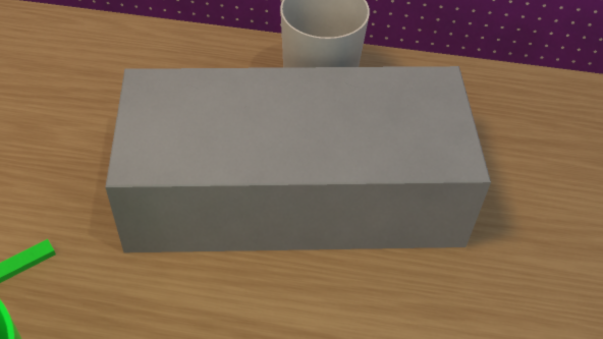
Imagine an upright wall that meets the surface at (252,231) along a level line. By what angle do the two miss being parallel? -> 0°.
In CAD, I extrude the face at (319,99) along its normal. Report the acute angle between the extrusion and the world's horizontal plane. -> 90°.
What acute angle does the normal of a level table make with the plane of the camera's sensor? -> 51°.
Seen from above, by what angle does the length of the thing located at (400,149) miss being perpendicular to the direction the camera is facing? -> 3°.
